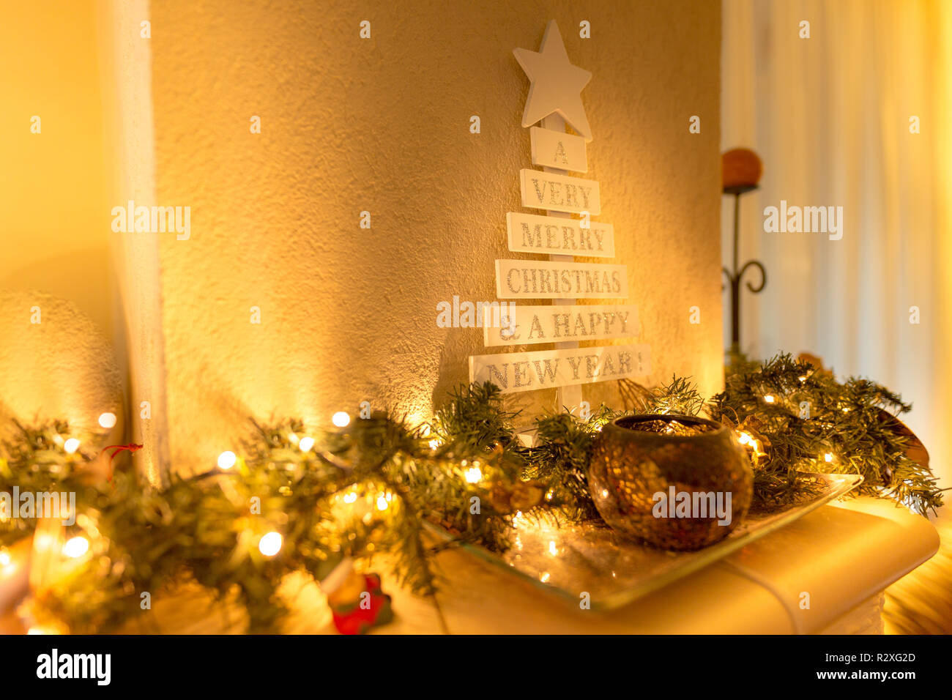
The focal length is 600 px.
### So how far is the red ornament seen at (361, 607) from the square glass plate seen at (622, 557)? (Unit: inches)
6.2 inches.

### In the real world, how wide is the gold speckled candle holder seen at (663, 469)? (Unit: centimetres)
9.8 centimetres.

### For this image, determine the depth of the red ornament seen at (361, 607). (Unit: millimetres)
326 millimetres.

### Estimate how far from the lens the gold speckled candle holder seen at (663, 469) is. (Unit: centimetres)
34.5 centimetres.

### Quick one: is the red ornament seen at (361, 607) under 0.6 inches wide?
No.

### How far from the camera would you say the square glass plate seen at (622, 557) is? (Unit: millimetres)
365 millimetres.

